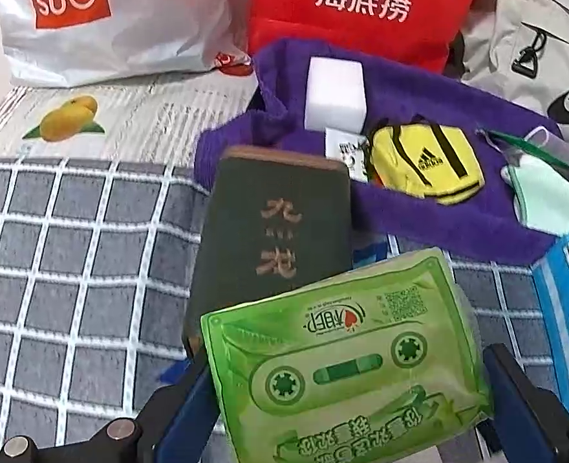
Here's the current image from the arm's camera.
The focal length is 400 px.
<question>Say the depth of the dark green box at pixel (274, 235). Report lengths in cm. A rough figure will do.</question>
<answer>20 cm</answer>
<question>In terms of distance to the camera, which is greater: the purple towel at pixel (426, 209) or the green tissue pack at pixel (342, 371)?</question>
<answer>the purple towel</answer>
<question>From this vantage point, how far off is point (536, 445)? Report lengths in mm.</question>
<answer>62 mm</answer>
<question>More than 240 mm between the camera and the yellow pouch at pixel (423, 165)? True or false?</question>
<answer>true</answer>
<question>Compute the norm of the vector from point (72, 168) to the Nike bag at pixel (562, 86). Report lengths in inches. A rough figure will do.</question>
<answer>20 in</answer>
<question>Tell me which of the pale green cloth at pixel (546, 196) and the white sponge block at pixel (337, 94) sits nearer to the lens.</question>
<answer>the pale green cloth</answer>
